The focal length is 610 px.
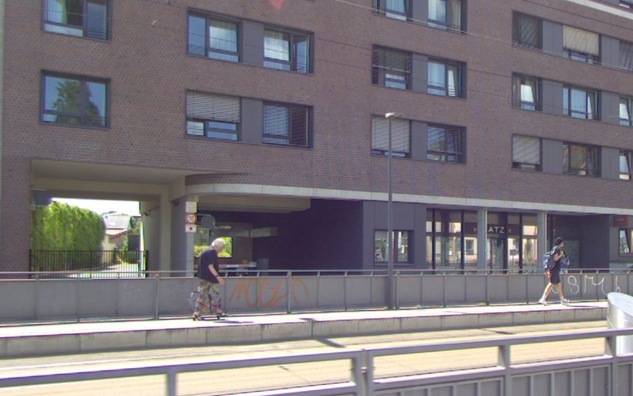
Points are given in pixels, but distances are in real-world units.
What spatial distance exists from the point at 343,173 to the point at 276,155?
117 inches

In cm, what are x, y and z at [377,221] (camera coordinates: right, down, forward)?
(264, 99, 2604)

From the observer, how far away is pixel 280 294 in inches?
551

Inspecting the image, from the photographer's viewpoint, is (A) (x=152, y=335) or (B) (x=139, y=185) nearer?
(A) (x=152, y=335)

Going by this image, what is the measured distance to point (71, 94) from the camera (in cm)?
2634

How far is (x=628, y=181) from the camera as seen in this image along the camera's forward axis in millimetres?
32078

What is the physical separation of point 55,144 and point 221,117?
223 inches

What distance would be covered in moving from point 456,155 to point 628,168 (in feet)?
39.2

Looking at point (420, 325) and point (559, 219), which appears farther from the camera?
point (559, 219)

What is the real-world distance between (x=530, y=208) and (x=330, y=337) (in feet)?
77.1

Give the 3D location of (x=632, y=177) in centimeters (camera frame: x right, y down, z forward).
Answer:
(1752, -118, 3225)

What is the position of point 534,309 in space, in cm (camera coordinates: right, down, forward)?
(523, 255, 1406)

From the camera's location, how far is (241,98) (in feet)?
79.4

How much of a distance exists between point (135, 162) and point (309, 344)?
46.2 feet

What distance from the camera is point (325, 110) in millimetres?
25359

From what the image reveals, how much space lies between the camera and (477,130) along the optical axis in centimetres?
2829

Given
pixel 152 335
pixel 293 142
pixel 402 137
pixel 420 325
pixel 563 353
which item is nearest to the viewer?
pixel 563 353

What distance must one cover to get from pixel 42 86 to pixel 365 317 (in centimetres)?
1503

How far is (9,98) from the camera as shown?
2113 cm

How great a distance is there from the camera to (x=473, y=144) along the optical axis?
92.3 feet

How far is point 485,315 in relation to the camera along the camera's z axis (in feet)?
44.2

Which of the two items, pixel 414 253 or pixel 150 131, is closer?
pixel 150 131

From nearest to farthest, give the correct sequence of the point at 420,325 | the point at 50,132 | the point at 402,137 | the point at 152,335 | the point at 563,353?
the point at 563,353 → the point at 152,335 → the point at 420,325 → the point at 50,132 → the point at 402,137
